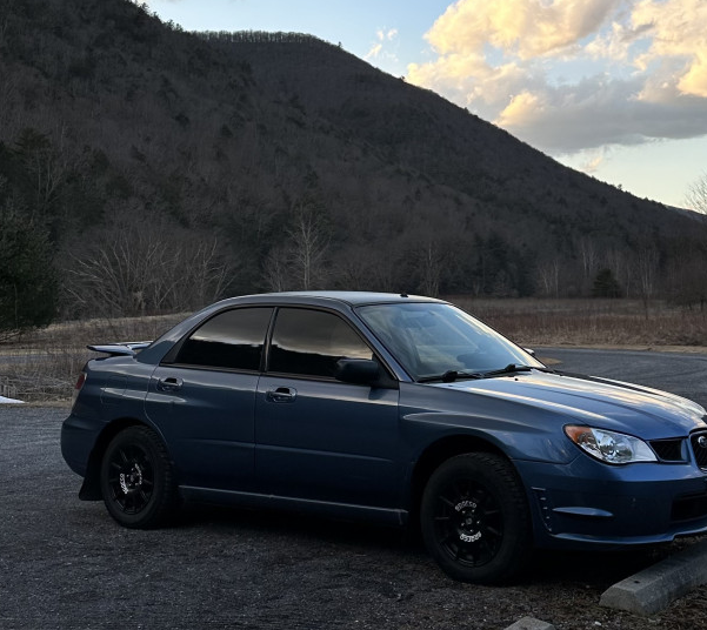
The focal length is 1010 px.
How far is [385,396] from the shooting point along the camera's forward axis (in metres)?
5.92

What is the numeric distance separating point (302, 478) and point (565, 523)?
173cm

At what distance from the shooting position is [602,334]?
39324 millimetres

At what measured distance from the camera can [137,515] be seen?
7019 mm

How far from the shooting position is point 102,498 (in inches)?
289

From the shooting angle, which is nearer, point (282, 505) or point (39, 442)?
point (282, 505)

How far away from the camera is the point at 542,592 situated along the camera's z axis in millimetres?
5371

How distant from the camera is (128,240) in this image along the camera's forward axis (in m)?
72.1

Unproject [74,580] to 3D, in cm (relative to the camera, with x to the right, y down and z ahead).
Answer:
(-159, 151, 579)

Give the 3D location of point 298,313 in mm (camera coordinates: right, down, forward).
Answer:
(-362, -10, 6639)

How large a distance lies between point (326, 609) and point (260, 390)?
1.71m

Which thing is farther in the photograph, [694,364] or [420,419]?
[694,364]

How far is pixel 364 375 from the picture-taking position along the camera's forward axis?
5903 mm

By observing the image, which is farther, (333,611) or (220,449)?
(220,449)

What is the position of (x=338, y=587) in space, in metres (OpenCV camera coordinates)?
(-0.08, 1.52, 5.60)

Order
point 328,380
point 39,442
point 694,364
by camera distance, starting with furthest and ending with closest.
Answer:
point 694,364 > point 39,442 > point 328,380

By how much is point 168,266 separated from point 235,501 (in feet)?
180

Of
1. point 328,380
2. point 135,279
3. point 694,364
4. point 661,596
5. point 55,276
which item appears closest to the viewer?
point 661,596

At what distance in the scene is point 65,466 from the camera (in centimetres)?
999

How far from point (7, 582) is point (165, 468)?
1.38 meters

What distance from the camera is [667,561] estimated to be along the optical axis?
18.5 feet

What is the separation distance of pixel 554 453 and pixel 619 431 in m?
0.38

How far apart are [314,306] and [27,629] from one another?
267cm
